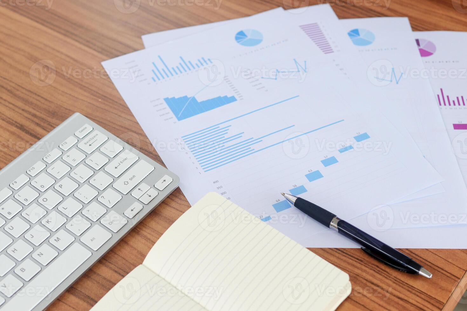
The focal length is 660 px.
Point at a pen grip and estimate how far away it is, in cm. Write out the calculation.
Position in the image: (314, 211)
Opposite edges: (295, 200), (331, 220)
Span in pixels = √((331 − 295)² + (220 − 200)²) = 41 px
Actual span ≈ 3.3 cm
Distance from the camera = focal length × actual span ÷ span in pixels = 660 × 3.3 ÷ 41 = 53.1 cm
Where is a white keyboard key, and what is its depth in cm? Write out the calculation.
Position in the image: (133, 176)
Opposite edges: (117, 189), (150, 164)
Span in pixels = √((150 − 117)² + (189 − 164)²) = 41 px
Actual span ≈ 3.4 cm
Distance from the camera = focal length × actual span ÷ span in pixels = 660 × 3.4 ÷ 41 = 54.7 cm
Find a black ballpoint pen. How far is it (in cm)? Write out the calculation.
Position in the image: (359, 238)
Opposite edges: (280, 193), (430, 277)
Span in pixels = √((430 − 280)² + (277 − 193)²) = 172 px
Actual span ≈ 13.4 cm
Distance from the camera = focal length × actual span ÷ span in pixels = 660 × 13.4 ÷ 172 = 51.4 cm
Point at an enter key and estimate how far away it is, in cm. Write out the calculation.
Position in the image: (121, 163)
Opposite edges: (108, 172), (135, 154)
Span in pixels = √((135 − 108)² + (172 − 154)²) = 32 px
Actual span ≈ 2.7 cm
Distance from the camera = focal length × actual span ÷ span in pixels = 660 × 2.7 ÷ 32 = 55.7 cm
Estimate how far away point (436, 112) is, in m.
0.623
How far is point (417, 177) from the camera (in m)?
0.563
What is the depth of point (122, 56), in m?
0.674
